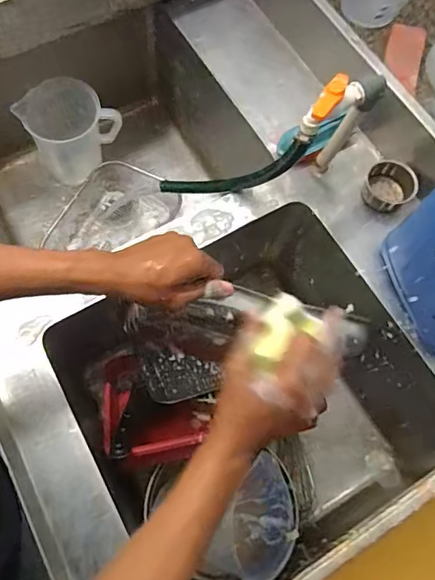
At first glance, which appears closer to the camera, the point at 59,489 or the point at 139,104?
the point at 59,489

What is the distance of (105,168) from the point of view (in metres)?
1.05

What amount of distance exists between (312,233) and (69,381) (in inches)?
20.56

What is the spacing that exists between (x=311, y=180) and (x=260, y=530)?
556 mm

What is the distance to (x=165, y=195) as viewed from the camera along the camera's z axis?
3.419 ft

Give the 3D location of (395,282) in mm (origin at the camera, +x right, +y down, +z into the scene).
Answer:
(248, -12, 701)

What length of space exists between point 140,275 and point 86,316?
1.658ft

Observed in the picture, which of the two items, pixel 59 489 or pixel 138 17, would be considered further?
pixel 138 17

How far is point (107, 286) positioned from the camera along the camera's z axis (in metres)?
0.46

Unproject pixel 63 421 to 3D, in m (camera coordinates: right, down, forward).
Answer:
(-0.198, 0.168, 0.630)

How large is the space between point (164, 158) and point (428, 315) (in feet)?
2.28

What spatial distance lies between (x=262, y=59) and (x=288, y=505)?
752mm

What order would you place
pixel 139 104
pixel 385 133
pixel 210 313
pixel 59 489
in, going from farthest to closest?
1. pixel 139 104
2. pixel 385 133
3. pixel 59 489
4. pixel 210 313

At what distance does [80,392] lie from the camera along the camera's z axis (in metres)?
0.92

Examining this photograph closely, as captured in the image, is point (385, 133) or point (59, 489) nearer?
point (59, 489)

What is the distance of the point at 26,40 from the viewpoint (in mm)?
797

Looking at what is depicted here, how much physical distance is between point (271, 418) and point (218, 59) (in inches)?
26.45

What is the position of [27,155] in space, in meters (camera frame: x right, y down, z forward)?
(-0.431, -0.307, 1.058)

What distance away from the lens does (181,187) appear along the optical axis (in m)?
0.81

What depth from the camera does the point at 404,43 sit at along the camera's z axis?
0.80m

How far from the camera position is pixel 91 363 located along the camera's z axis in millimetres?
929

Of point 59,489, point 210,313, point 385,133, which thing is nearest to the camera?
point 210,313

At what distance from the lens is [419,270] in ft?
2.15
